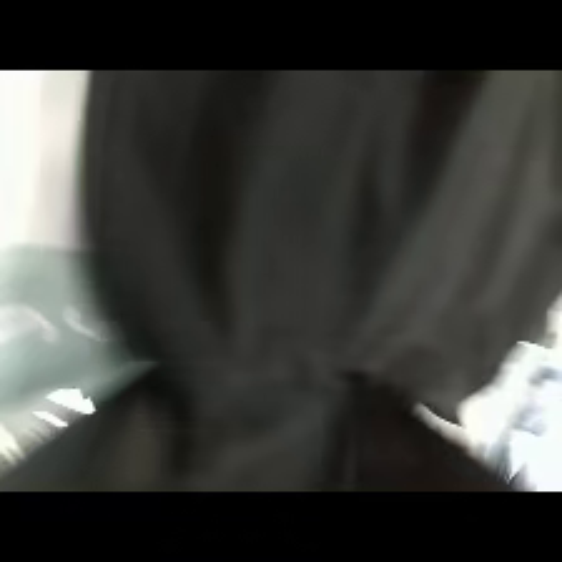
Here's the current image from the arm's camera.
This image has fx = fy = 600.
In the real scene, point (74, 357) and point (121, 91) are separated by 7 cm, point to point.
Point (58, 279) has a depth from the camera of 14 cm.
As the crow flies, point (84, 91) to point (96, 212) is 3 cm.
The straight-line distance between point (43, 217) and point (89, 314) is 3 cm.
Along the camera's viewing axis, point (96, 212) is 14 cm out.
Seen from the camera, point (84, 91) lies at a depth of 13 cm.
The camera is separated from point (74, 357) by 16 cm.
